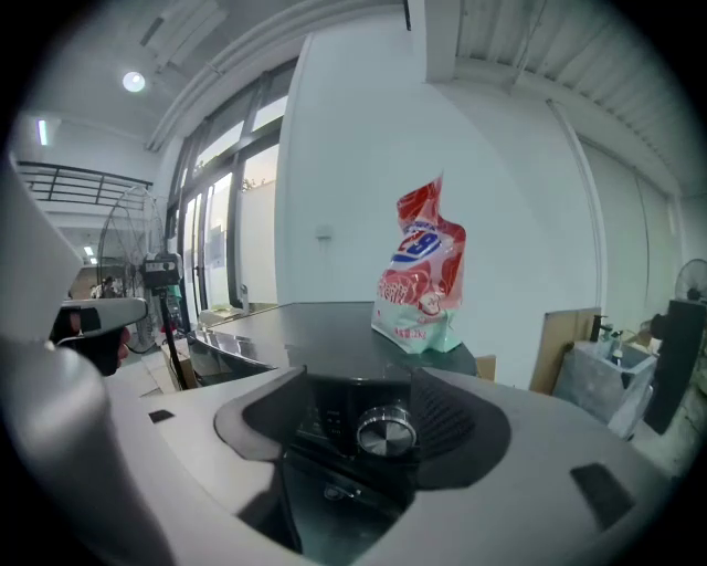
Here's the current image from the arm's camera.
| viewer distance to the point at [363, 148] | 35.3 inches. |
| viewer distance to the silver dial at [388, 430] | 5.4 inches. |
| camera range to the point at [329, 248] | 39.7 inches. |
| the point at [277, 271] depth from viewpoint | 43.7 inches. |
| depth to the point at [359, 315] | 16.6 inches. |
| distance the point at [359, 315] to the point at [213, 227] | 98.3 inches. |
